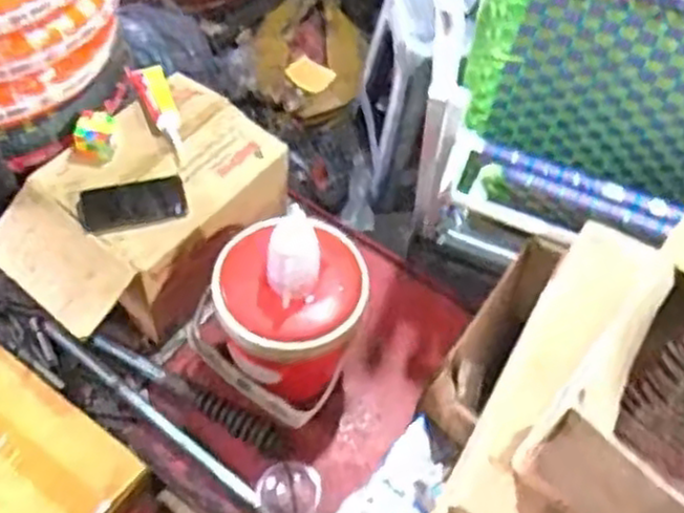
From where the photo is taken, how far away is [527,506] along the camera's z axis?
0.926 m

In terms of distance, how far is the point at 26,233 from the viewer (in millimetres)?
1281

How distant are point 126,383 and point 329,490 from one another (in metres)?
0.395

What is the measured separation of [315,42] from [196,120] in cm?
82.5

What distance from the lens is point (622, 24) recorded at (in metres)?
0.994

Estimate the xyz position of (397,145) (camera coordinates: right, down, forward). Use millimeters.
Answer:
(120, -243, 1711)

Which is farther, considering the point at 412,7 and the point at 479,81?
the point at 412,7

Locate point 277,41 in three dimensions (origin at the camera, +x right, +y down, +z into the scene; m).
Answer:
(-0.177, -0.592, 2.150)

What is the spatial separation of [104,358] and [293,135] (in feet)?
2.749

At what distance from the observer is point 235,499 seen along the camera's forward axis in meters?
1.274

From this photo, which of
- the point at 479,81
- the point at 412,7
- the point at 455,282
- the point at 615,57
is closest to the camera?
the point at 615,57

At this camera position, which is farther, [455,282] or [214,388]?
[455,282]

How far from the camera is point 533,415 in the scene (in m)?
0.943

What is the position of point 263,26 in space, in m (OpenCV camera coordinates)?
(-0.214, -0.628, 2.134)

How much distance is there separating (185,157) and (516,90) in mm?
570

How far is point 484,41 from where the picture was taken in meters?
1.106

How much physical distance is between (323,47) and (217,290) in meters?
1.059

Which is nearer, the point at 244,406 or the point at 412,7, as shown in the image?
the point at 244,406

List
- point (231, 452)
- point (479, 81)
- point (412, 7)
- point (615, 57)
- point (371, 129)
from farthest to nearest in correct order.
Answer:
point (371, 129) > point (412, 7) > point (231, 452) > point (479, 81) > point (615, 57)

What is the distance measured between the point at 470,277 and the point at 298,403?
1.864ft

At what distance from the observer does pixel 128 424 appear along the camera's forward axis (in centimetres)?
134.1

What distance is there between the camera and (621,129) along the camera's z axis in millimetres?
1203

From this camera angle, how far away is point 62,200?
4.155 ft
